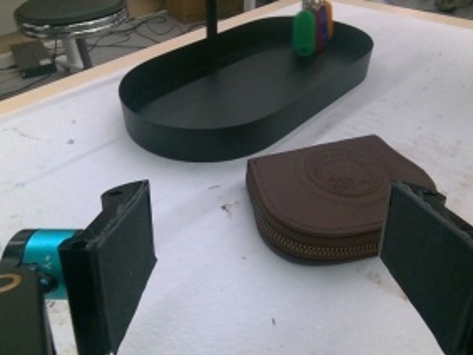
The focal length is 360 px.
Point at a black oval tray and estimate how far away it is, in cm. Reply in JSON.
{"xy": [216, 97], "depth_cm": 35.3}
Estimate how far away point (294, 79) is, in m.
0.381
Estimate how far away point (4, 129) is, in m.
0.320
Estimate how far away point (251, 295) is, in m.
0.192
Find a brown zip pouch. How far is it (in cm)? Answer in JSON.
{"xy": [318, 186], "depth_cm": 21.4}
